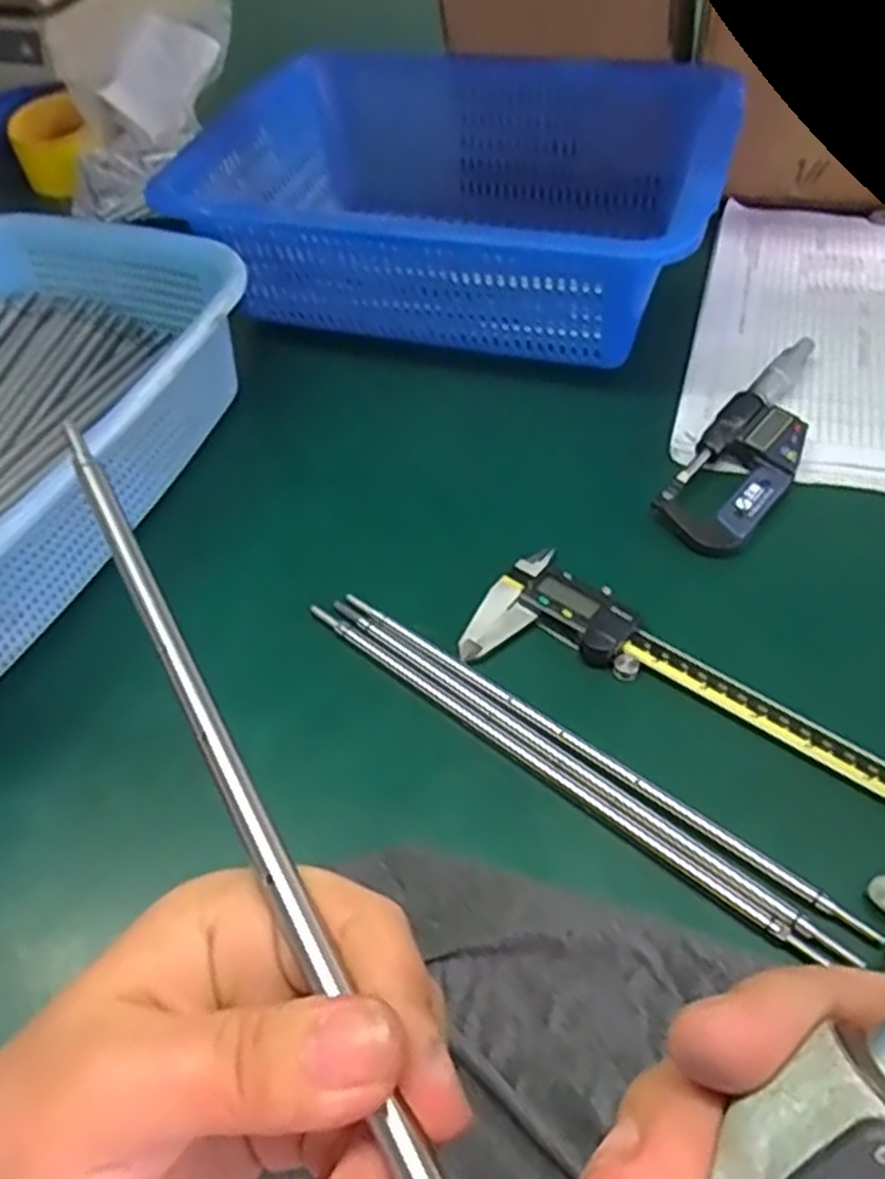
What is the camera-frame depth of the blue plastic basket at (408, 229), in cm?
60.9
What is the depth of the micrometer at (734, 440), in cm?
48.8
